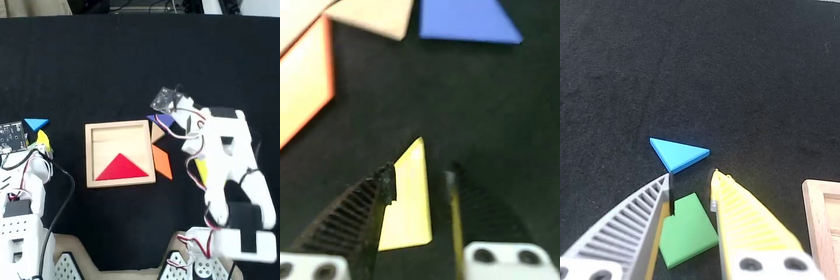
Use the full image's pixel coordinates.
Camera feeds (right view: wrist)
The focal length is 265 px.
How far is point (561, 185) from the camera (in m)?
0.17
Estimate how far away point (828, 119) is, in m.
0.20
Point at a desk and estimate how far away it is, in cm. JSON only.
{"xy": [594, 70], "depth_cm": 22.6}
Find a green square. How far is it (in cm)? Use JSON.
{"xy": [687, 234], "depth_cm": 14.2}
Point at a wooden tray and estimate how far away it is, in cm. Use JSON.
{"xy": [815, 222], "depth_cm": 14.9}
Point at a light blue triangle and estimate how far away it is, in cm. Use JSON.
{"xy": [679, 154], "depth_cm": 17.1}
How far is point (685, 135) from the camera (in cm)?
18.9
